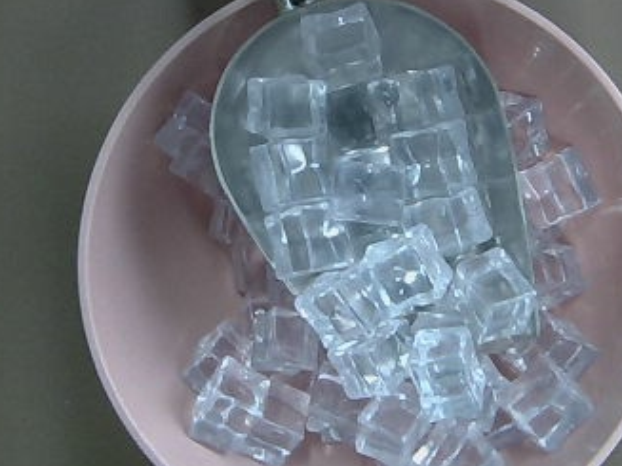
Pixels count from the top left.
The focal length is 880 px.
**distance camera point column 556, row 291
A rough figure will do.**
I'd say 34 centimeters.

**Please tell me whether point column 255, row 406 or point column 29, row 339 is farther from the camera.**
Point column 29, row 339 is further away.

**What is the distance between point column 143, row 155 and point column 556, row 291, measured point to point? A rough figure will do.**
Roughly 17 centimeters in a straight line.

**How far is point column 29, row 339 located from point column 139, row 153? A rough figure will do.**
They're about 13 centimeters apart.

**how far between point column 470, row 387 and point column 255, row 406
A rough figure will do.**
Around 8 centimeters, point to point.

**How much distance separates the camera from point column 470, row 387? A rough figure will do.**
Depth: 30 centimeters.

